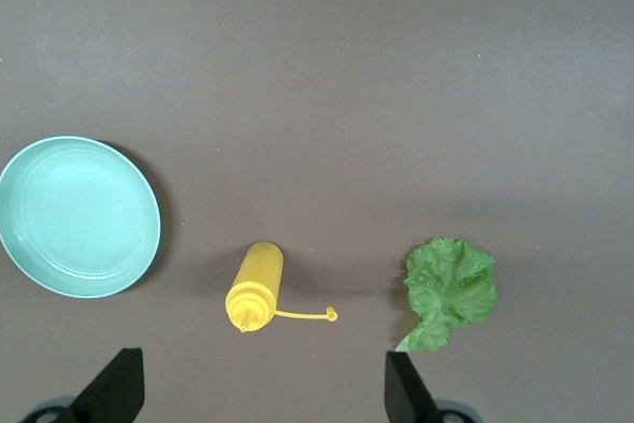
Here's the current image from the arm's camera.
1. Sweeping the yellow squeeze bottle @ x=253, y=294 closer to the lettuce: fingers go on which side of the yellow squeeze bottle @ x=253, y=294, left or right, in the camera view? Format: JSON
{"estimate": "left"}
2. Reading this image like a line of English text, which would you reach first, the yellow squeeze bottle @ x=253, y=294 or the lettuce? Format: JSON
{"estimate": "the yellow squeeze bottle"}
